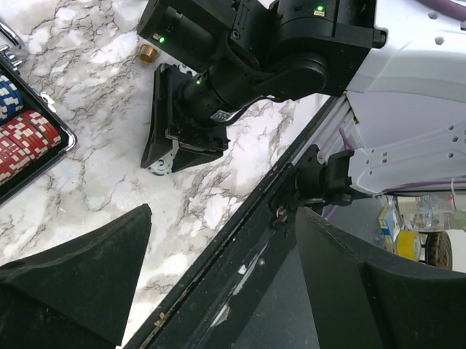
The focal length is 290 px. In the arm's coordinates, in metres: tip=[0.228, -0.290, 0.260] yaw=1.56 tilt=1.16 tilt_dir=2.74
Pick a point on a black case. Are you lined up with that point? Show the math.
Black case: pixel (34, 102)
Where the gripper would land if lowered vertically: (94, 216)
Error right in the picture ≈ -0.071 m
Error up in the picture ≈ 0.106 m
Picture right, in the arm's axes = (cos(yaw), sin(yaw)) = (cos(1.56), sin(1.56)) = (0.011, 1.000)
Picture up, in the arm's axes = (-sin(yaw), cos(yaw)) = (-1.000, 0.011)
Move = error right × picture right + error up × picture up = -0.071 × (0.011, 1.000) + 0.106 × (-1.000, 0.011) = (-0.107, -0.070) m
Target = tip + move = (0.228, -0.290) + (-0.107, -0.070) = (0.121, -0.360) m
Length of the move = √((-0.107)² + (-0.070)²) = 0.128 m
Lined up (within 0.02 m)? 0.128 ≥ 0.02, so no
